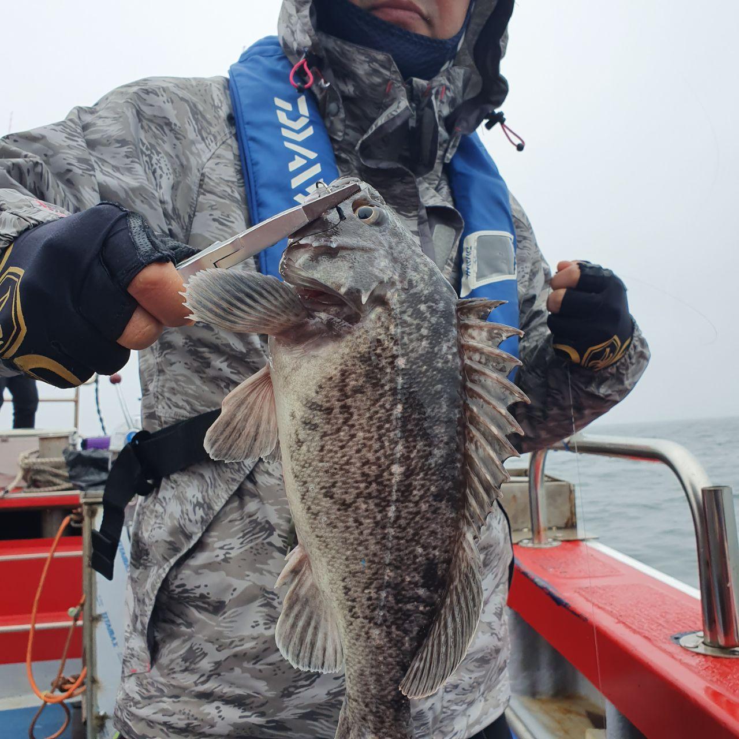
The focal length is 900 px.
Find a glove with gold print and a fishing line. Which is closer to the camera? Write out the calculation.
Glove with gold print: at (588, 316), depth ≈ 94.1 cm
Fishing line: at (585, 531), depth ≈ 124.3 cm
Compare the depths: 94.1 < 124.3
Answer: glove with gold print
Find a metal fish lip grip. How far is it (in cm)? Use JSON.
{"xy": [264, 232], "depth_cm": 73.6}
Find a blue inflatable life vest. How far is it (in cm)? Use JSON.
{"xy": [311, 160], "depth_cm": 95.6}
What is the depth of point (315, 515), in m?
0.753
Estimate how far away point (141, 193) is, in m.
0.860
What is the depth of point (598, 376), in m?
1.020
